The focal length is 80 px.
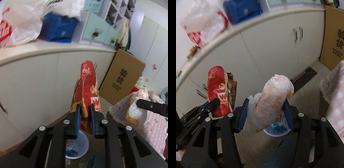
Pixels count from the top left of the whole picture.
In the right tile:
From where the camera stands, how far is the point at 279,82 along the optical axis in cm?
10.6

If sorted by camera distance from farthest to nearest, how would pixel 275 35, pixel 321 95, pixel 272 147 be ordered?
pixel 272 147 → pixel 275 35 → pixel 321 95

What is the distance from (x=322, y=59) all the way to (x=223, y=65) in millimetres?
1187

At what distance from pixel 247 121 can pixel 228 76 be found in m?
0.126

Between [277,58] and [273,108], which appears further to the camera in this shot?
[277,58]

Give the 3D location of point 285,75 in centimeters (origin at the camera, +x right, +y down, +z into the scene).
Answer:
(24.9, -8.2, 74.9)

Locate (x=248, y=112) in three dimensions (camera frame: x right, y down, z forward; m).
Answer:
(-0.017, 0.042, 0.111)

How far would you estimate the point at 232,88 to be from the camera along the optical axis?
192mm

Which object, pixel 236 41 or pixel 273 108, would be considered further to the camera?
pixel 236 41

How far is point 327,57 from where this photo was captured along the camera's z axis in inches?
28.15

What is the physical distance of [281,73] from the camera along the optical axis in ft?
2.270

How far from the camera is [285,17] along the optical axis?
0.340m

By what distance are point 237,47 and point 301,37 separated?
1.661ft

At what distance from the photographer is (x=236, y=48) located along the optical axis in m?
0.369

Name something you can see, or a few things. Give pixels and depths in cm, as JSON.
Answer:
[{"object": "pale blue bin", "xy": [275, 130], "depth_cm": 66.0}]

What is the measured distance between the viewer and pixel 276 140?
2.081 feet

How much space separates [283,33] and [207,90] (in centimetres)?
50.2

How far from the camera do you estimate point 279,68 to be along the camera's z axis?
24.73 inches
